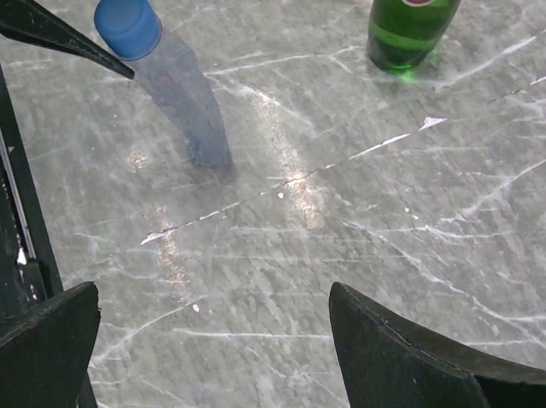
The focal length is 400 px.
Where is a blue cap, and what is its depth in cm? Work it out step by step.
Position in the image: (129, 25)
Endpoints: (97, 30), (161, 30)
Size in pixels = 161 - 97 = 64 px
True size ≈ 3.5 cm
Distance from the camera = focal length · true size / size in pixels = 400 · 3.5 / 64 = 21.9 cm
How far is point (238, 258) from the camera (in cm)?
40.8
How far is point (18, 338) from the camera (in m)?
0.094
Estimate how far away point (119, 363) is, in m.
0.417
